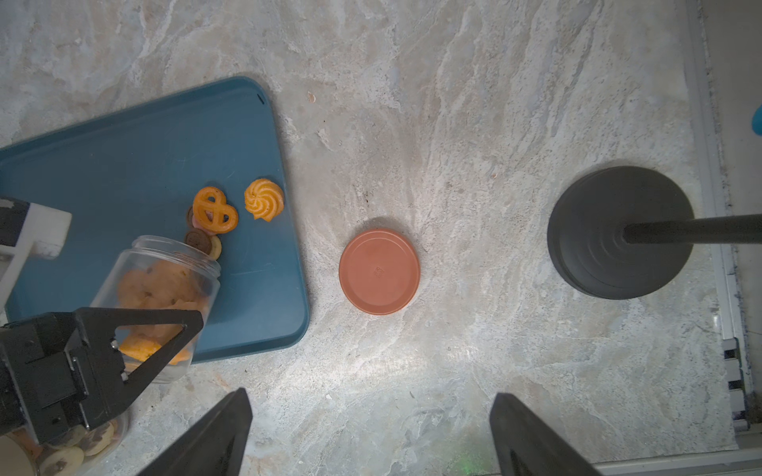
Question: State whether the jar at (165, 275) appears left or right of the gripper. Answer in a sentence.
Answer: With respect to the fingers, the jar at (165, 275) is located on the left.

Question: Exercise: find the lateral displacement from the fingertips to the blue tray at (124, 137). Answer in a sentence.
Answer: Measured sideways from the fingers, the position of the blue tray at (124, 137) is 0.282 m left.

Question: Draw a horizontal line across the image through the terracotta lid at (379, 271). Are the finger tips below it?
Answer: Yes.

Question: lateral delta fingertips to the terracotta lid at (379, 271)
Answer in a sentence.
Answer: With respect to the gripper tips, the lateral displacement of the terracotta lid at (379, 271) is 0.008 m right.

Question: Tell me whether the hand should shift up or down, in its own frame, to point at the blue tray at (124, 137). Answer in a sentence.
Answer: In the gripper's frame, pointing straight at the blue tray at (124, 137) requires the gripper to move up.

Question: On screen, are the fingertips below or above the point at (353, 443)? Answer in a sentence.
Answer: The fingertips appear above the point at (353, 443) in the photo.

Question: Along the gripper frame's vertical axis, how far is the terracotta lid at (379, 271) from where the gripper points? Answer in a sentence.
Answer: In the tool frame, the vertical correction needed to align with the terracotta lid at (379, 271) is 0.048 m down.

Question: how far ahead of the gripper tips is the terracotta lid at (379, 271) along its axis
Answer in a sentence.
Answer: Moving straight along its axis, the tool tip reaches the level of the terracotta lid at (379, 271) after 0.169 m.

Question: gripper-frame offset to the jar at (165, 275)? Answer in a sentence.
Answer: Measured from the fingertips in the gripper frame, the jar at (165, 275) lies 0.184 m left, 0.036 m down and 0.141 m forward.

